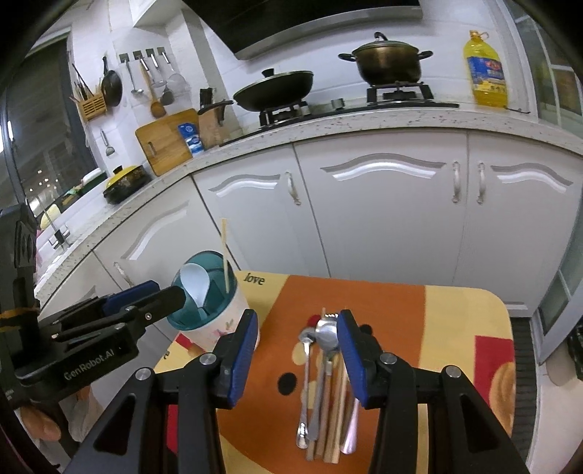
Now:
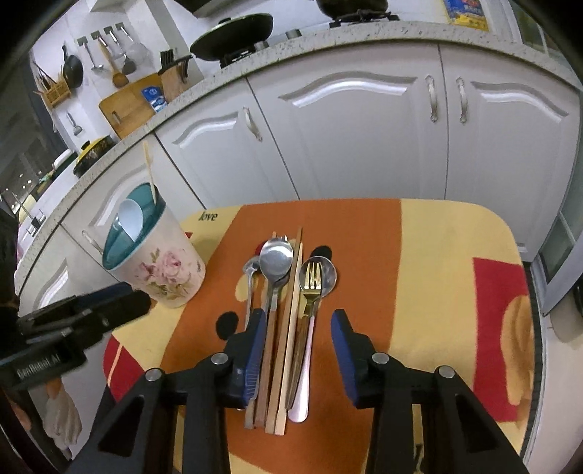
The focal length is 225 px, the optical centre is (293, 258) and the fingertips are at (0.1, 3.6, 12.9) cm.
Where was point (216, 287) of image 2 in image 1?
[273, 350]
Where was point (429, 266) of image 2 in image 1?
[443, 342]
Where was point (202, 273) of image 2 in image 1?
[257, 335]
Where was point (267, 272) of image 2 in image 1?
[323, 345]
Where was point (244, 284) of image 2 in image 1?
[301, 351]
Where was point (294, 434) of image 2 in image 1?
[346, 463]
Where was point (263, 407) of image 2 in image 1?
[322, 444]
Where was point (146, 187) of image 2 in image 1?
[215, 256]
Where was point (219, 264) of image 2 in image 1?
[273, 329]
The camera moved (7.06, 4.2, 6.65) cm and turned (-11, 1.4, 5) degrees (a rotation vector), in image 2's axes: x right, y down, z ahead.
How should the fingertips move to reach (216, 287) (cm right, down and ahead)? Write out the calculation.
Same point in image 1: (273, 350)
Lens distortion: small
Without the rotation = (273, 350) rotated by (11, -1.4, -5) degrees = (275, 304)
Shift in x = 275 − 216 = 59 px
Pixels from centre = 275 − 293 = -18 px
Depth = (focal length × move right − pixels from centre × move ahead) ÷ shift = (225 × 7.06 − (-18) × 6.65) ÷ 59 = (1588.5 − (-119.7)) ÷ 59 = 1708.2 ÷ 59 = 29.0 cm
Right of the camera ≈ -10.3 cm
Down from the camera ≈ 3.9 cm
From the fingertips = (right, down, depth) − fingertips = (-10.3, 3.9, 29.0) − (0.1, 3.6, 12.9) = (-10.4, 0.3, 16.1) cm
Is that point where the fingertips would close? no
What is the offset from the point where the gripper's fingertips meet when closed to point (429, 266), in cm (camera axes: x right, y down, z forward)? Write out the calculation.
Same point in image 1: (443, 342)
Lens distortion: too large to triangulate
Depth ≈ 19.8 cm
Right of the camera ≈ 13.8 cm
Down from the camera ≈ 0.8 cm
From the fingertips = (right, down, depth) − fingertips = (13.8, 0.8, 19.8) − (0.1, 3.6, 12.9) = (13.7, -2.8, 6.9) cm
Is that point where the fingertips would close? no
